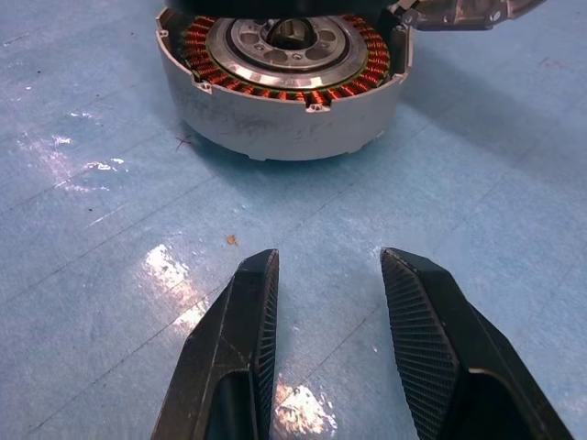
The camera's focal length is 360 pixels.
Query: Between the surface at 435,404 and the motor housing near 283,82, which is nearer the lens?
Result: The surface at 435,404.
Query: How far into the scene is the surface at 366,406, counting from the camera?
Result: 9.7 cm.
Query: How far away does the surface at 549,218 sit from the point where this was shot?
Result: 13.9 cm.
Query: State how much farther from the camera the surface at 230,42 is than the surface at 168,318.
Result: 2.1 cm.
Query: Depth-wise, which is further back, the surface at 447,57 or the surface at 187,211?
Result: The surface at 447,57.
